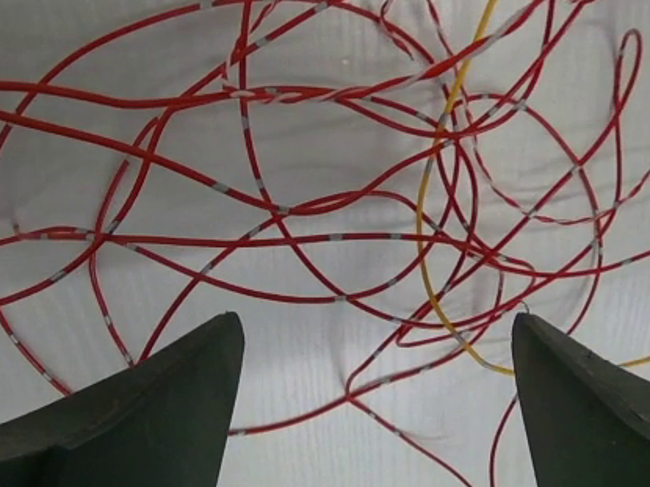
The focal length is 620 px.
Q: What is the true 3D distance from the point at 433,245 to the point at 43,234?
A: Approximately 0.11 m.
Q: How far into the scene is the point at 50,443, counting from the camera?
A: Approximately 0.08 m.
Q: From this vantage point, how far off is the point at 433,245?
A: Approximately 0.19 m.
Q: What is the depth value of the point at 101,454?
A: Approximately 0.08 m.
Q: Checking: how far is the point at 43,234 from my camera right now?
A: Approximately 0.16 m.
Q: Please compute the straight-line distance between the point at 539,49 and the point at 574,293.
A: Approximately 0.09 m.
